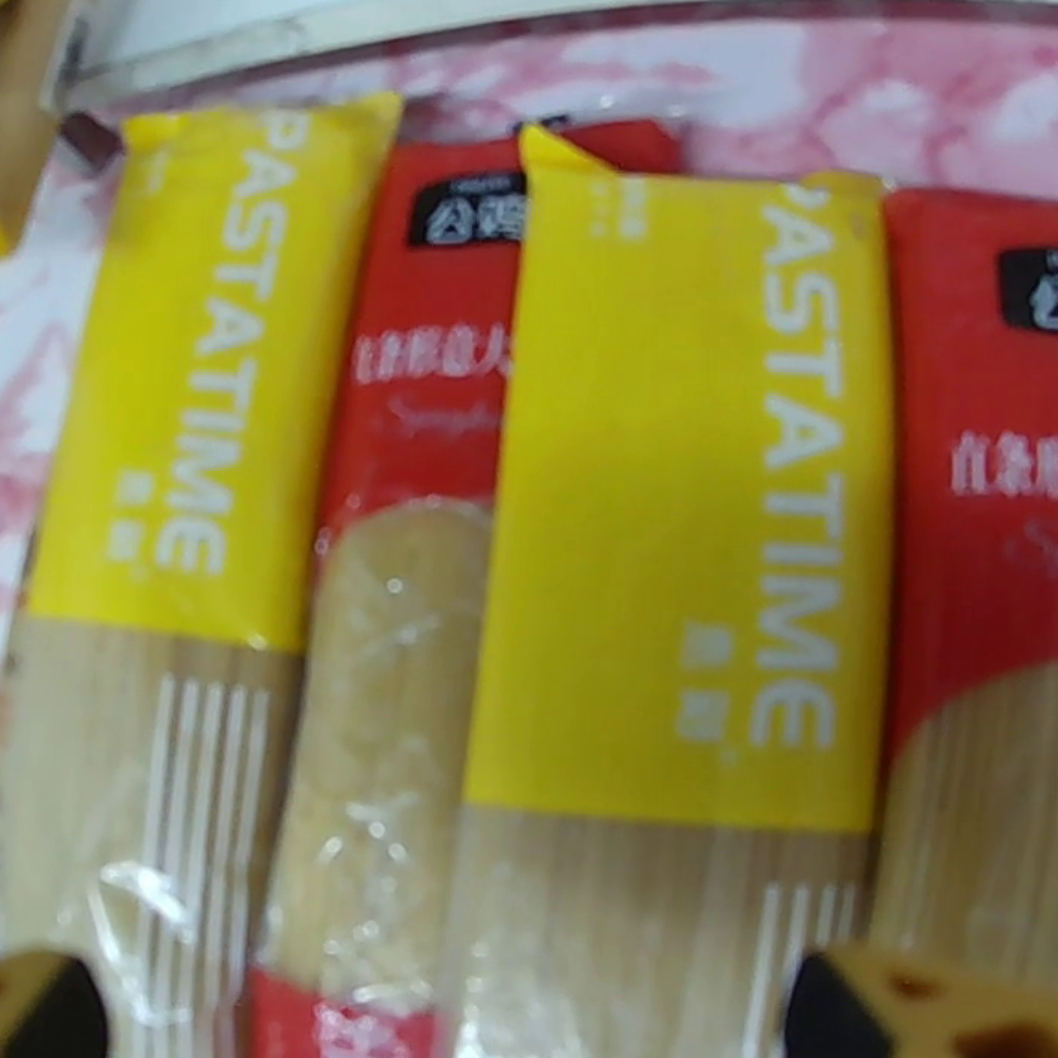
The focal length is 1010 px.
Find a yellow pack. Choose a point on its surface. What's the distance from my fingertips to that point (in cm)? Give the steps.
Where the fingertips would meet: pixel (467, 1030), depth ≈ 9.0 cm
Yellow pack: pixel (688, 625), depth ≈ 18.5 cm
Ahead = object depth − fingertip depth = 18.5 − 9.0 = 9.5 cm
Right of the fingertips ≈ 4.4 cm
Down from the fingertips ≈ -3.2 cm
Total distance = √(ahead² + right² + down²) = √(9.5² + 4.4² + (-3.2)²) = 10.9 cm
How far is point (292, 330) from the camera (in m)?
0.243
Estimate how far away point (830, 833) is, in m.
0.168
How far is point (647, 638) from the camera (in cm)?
18.7
